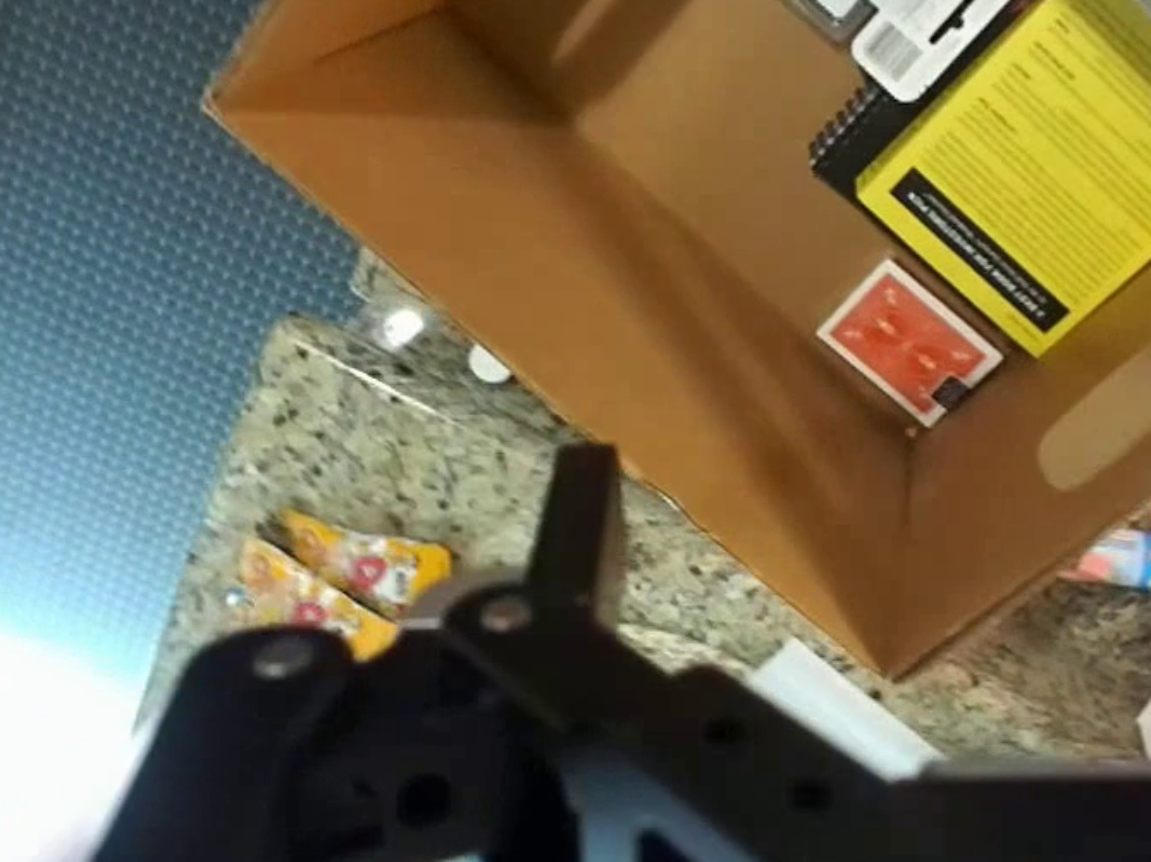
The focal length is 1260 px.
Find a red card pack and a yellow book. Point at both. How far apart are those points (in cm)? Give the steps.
Red card pack: pixel (912, 343), depth ≈ 74.7 cm
Yellow book: pixel (1105, 124), depth ≈ 65.3 cm
Gap in the image plane ≈ 14.1 cm
Depth gap = 74.7 - 65.3 = 9.4 cm
Total distance = √(gap in the image plane² + depth gap²) = √(14.1² + 9.4²) = 16.9 cm
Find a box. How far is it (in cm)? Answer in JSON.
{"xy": [690, 357], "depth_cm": 65.2}
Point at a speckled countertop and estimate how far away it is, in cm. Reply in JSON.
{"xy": [313, 441], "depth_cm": 74.2}
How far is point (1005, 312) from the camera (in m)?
0.70
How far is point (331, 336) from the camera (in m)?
0.72
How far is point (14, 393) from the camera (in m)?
1.97
